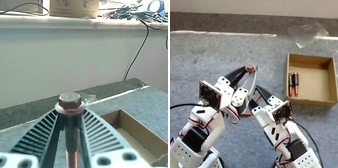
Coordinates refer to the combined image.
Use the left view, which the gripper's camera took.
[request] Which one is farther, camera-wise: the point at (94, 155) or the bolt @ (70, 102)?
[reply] The bolt @ (70, 102).
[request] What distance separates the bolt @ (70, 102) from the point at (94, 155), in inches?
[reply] 1.6 inches.
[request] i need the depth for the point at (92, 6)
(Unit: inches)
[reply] 21.4 inches.
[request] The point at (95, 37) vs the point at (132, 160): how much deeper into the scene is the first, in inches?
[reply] 19.9 inches.
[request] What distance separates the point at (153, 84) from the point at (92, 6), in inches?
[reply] 24.8 inches.
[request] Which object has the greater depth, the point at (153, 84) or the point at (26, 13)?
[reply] The point at (153, 84).
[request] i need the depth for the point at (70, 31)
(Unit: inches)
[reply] 20.3 inches.
